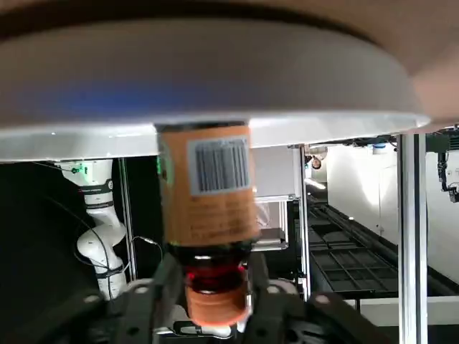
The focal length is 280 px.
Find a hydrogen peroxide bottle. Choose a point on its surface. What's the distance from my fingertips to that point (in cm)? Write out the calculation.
Where the fingertips would meet: at (216, 266), depth ~ 15.6 cm
Hydrogen peroxide bottle: at (209, 213), depth ~ 11.4 cm
Ahead = object depth - fingertip depth = 11.4 - 15.6 = -4.2 cm
Right of the fingertips ~ 0.0 cm
Down from the fingertips ~ -3.5 cm
Distance = sqrt(ahead**2 + right**2 + down**2) = sqrt((-4.2)**2 + 0.0**2 + (-3.5)**2) = 5.5 cm
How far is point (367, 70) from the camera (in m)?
0.060
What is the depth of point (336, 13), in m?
0.054
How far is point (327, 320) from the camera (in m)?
0.090
